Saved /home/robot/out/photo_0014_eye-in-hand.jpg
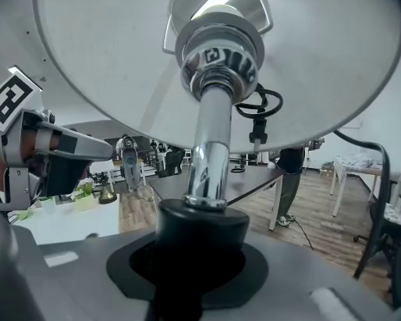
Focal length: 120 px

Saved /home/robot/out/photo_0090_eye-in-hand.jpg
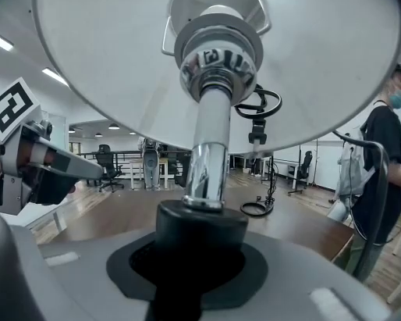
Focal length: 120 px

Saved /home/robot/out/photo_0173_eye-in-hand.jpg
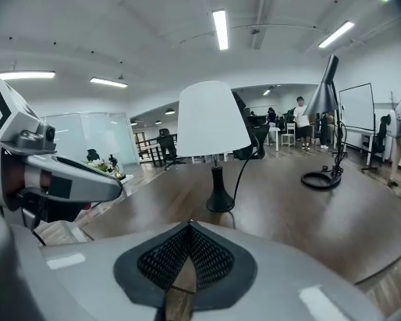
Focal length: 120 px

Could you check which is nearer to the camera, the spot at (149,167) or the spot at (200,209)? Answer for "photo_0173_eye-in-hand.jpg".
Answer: spot at (200,209)
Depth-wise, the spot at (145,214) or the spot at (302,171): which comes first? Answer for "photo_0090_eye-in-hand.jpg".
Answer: spot at (145,214)
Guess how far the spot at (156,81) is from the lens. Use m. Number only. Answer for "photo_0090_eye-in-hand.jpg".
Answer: 0.122
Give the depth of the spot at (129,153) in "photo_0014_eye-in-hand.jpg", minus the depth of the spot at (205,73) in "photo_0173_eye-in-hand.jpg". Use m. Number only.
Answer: -0.875
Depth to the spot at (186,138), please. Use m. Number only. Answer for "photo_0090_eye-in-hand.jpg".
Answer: 0.151
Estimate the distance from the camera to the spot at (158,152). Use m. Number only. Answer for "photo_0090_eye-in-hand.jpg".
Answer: 2.597
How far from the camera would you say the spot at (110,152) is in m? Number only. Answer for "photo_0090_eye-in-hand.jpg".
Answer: 2.319
